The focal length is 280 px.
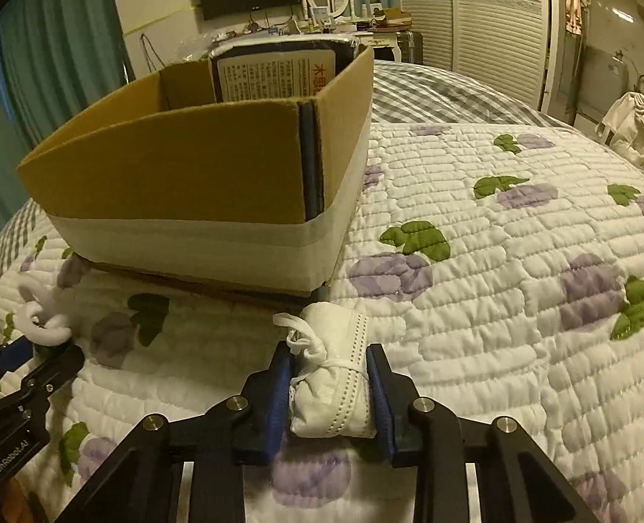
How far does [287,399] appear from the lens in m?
0.088

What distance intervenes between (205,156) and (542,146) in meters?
0.292

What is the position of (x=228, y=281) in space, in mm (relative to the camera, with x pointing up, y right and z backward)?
(-9, -45, -132)

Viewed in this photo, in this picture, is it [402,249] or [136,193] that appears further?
[402,249]

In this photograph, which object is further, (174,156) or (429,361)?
(429,361)

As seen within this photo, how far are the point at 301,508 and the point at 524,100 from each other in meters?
2.330

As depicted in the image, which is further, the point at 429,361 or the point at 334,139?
the point at 429,361

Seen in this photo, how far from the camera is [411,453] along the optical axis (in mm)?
58

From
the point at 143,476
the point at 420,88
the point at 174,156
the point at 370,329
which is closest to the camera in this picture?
the point at 143,476

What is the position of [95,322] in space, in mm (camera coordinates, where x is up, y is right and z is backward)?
(-40, -160, -148)

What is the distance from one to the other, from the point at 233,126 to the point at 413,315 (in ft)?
0.369

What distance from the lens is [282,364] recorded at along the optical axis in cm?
9.6

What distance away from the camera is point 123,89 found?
0.176 meters

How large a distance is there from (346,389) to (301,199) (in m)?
0.066

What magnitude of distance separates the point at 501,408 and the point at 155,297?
0.199 m

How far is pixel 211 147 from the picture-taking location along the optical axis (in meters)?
0.077

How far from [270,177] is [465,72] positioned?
2491mm

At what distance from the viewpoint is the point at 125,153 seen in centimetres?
8.2

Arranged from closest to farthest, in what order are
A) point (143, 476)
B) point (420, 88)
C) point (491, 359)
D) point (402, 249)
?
1. point (143, 476)
2. point (491, 359)
3. point (402, 249)
4. point (420, 88)

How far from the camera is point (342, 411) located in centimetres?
8.7

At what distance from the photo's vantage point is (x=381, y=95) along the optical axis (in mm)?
331

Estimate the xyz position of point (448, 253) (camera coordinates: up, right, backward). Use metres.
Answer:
(0.005, 0.072, -0.151)

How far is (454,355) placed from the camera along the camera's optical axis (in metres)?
0.110
